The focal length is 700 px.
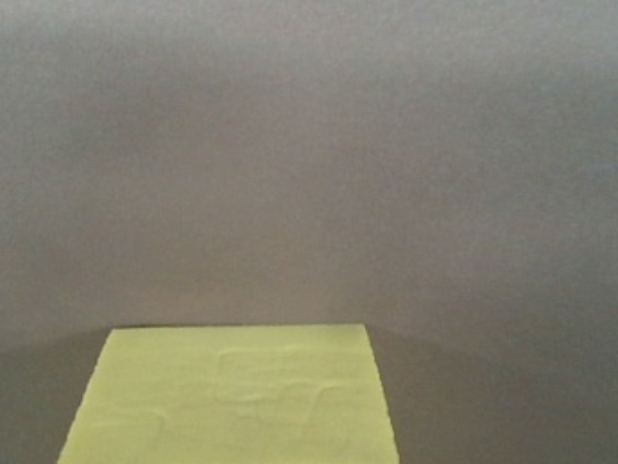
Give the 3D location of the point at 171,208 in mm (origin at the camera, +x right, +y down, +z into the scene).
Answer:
(-32, -5, 160)

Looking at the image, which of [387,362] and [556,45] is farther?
[387,362]

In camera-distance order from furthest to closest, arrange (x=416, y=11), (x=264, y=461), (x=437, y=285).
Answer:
(x=437, y=285), (x=416, y=11), (x=264, y=461)

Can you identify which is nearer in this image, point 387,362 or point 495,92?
point 495,92

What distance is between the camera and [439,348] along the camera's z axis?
0.575 ft

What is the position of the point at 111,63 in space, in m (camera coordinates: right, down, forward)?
(-0.042, -0.036, 0.148)

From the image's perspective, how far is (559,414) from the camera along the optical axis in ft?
0.601

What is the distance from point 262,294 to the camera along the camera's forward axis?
168 mm

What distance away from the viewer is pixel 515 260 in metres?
0.168

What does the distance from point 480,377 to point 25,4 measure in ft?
0.452

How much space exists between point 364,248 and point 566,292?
51mm

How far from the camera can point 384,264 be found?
0.167 metres

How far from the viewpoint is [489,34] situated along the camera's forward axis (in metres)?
0.150

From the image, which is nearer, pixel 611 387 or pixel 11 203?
pixel 11 203

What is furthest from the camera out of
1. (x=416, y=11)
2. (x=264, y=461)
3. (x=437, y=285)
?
(x=437, y=285)

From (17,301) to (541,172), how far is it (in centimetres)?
12.8

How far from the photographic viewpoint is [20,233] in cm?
16.0

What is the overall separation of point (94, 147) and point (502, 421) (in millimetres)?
124

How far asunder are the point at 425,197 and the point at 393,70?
0.098 feet

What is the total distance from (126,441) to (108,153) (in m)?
0.064

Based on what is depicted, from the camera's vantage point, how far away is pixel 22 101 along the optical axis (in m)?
0.150

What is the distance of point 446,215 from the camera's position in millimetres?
164

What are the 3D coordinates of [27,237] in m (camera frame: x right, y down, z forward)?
(-0.066, 0.001, 0.161)
